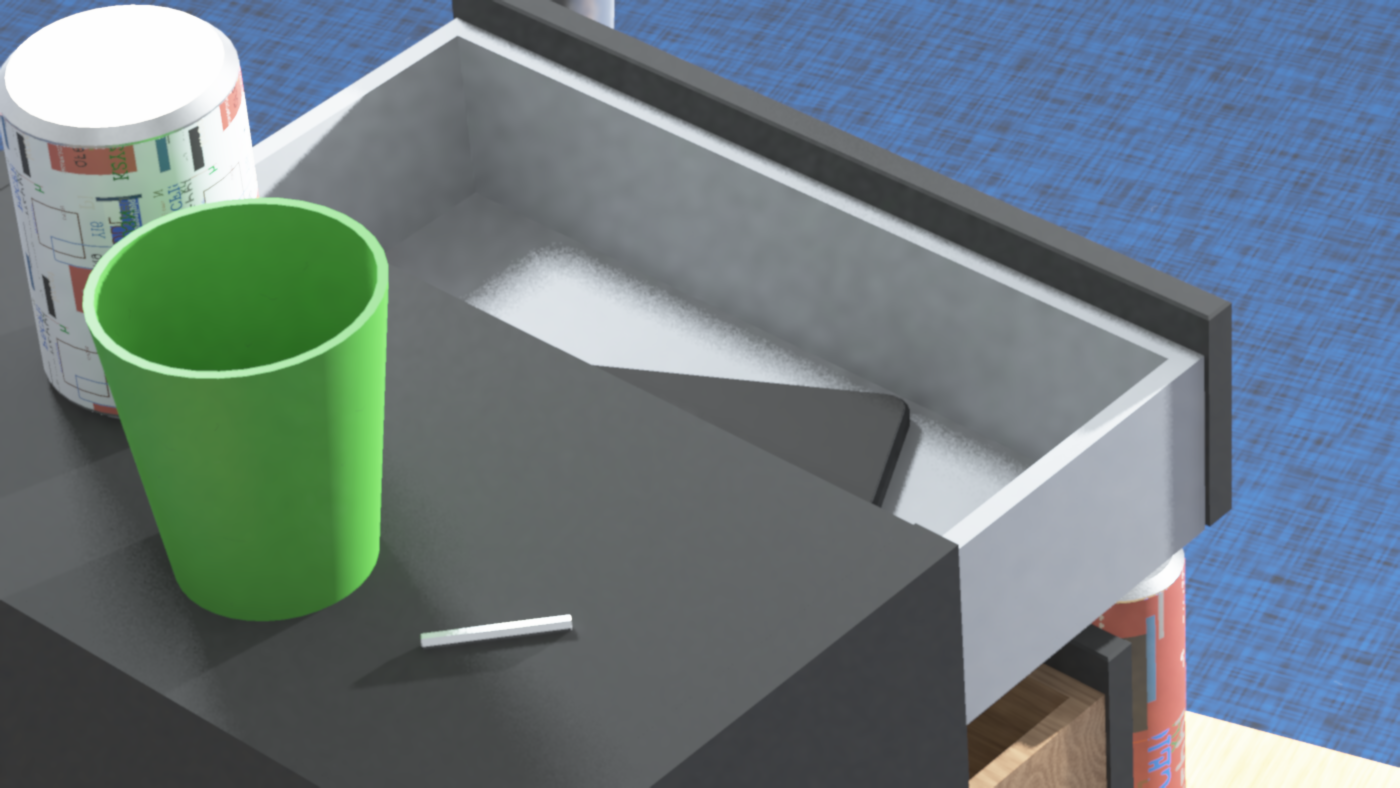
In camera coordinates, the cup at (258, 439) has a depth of 1.40 m.
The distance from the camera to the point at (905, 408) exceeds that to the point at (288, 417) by 0.27 m.
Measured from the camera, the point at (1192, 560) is 3.36 m away.
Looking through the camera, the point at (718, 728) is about 1.40 m away.
